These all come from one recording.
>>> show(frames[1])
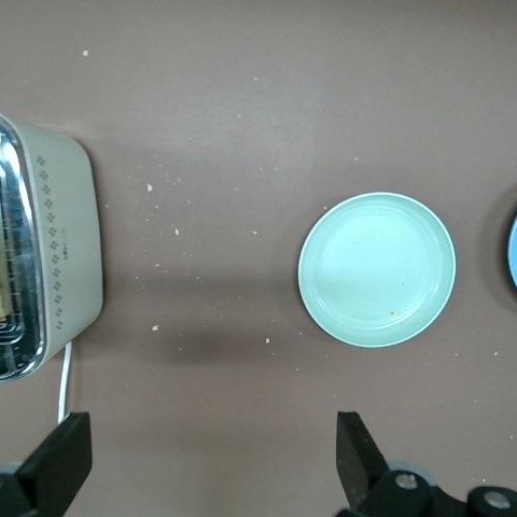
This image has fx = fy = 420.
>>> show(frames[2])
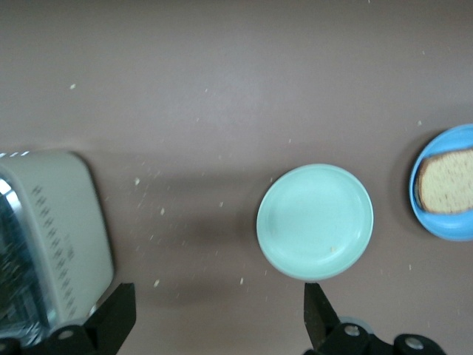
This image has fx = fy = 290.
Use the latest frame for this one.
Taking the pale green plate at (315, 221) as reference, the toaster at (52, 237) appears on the left side in the photo.
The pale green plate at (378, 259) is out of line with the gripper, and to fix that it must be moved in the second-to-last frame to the left.
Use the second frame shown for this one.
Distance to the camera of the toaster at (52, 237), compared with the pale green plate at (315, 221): closer.
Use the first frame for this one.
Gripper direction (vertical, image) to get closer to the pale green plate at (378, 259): up.
